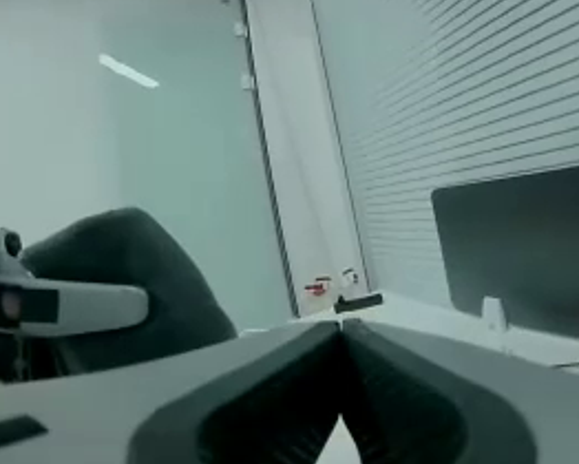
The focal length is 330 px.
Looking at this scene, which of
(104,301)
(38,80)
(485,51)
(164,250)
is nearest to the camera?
(104,301)

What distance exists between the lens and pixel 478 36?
0.428m

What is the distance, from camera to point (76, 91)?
1.621 m

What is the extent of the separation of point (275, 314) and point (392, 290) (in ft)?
3.878

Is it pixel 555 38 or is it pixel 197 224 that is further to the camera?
pixel 197 224

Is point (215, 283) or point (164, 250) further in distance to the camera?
point (215, 283)

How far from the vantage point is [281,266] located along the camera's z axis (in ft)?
6.328

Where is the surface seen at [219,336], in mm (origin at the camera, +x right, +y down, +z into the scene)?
(-47, 70, 227)

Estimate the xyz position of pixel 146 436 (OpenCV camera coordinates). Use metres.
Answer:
(-0.027, 0.039, 0.059)

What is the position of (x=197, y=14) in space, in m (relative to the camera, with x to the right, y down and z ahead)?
(-0.589, -1.265, 1.715)

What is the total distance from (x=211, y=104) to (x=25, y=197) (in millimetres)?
1148

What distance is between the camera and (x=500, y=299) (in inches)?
19.20

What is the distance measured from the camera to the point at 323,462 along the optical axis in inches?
13.56

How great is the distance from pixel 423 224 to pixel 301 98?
1590mm

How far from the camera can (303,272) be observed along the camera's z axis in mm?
2181

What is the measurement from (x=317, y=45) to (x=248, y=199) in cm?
106.2

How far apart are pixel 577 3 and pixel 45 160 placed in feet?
7.154

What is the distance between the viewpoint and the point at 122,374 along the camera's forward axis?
0.258 ft

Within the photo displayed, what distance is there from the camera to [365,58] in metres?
0.736

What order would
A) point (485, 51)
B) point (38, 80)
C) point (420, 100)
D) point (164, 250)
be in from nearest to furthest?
point (164, 250), point (485, 51), point (420, 100), point (38, 80)

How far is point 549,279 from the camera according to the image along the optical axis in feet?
1.289

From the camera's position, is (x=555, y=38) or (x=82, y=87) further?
(x=82, y=87)

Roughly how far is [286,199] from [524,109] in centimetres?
167.1
